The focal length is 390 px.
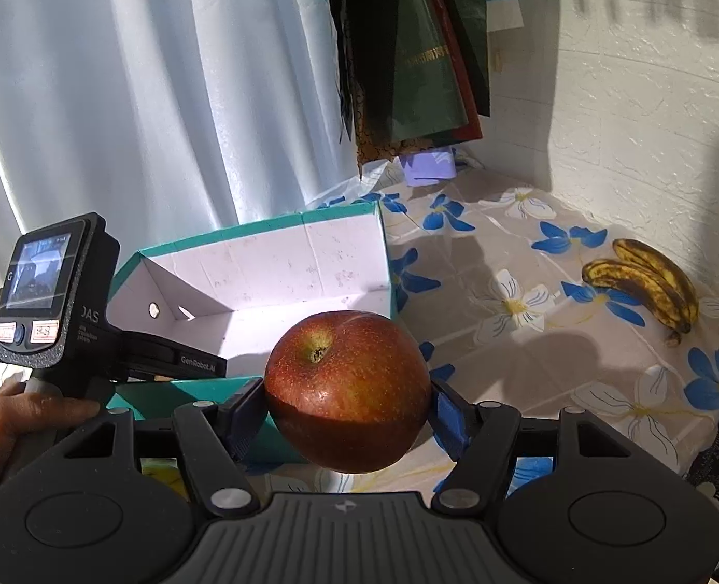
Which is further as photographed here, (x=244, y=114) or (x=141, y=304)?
(x=244, y=114)

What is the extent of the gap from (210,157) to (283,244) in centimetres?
26.5

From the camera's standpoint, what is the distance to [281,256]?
1.341 ft

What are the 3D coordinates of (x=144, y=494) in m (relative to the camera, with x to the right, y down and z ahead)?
(-0.035, 0.034, 0.051)

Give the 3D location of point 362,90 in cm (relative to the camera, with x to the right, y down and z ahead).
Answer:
(0.5, -22.3, 38.9)

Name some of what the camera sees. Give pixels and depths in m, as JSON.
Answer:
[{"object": "red apple", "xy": [348, 389], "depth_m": 0.105}, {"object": "counter", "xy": [521, 255], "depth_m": 0.434}]

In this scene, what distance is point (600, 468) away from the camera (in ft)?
0.19

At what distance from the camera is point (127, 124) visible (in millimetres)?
452

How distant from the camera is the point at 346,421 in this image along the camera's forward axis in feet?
0.34

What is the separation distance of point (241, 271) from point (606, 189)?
0.49 metres

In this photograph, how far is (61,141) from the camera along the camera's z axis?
0.40m

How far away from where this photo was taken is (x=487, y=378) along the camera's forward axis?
1.023 feet

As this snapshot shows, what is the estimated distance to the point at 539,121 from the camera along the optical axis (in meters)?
0.49

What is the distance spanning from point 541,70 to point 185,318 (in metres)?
0.59

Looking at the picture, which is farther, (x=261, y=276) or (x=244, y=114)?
(x=244, y=114)

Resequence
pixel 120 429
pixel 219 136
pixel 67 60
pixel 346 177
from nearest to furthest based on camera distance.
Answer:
pixel 120 429, pixel 67 60, pixel 219 136, pixel 346 177

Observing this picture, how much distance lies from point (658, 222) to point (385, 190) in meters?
0.44

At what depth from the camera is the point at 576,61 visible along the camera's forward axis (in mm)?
377
